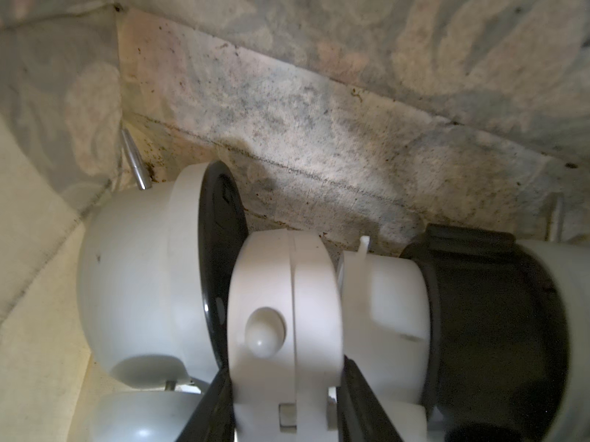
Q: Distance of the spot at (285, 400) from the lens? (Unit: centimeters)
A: 8.2 cm
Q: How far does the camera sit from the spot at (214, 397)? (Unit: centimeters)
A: 7.2 cm
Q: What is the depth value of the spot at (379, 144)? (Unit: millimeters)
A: 118 mm
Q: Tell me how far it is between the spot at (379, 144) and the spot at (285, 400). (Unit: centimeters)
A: 10.6 cm
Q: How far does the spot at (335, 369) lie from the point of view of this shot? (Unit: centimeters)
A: 8.3 cm
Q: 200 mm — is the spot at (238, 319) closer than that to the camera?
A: yep
